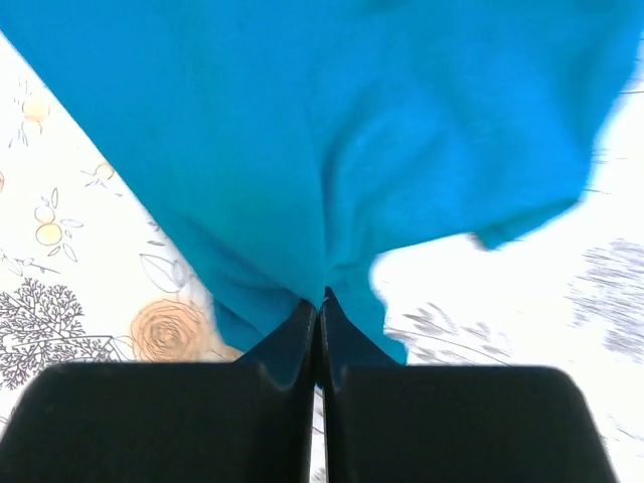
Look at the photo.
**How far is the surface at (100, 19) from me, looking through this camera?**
18 cm.

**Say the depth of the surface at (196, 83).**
19 cm.

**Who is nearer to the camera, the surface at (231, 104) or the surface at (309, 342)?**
The surface at (309, 342).

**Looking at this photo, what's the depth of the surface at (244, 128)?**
19 cm.

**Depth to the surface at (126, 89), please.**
19 cm.

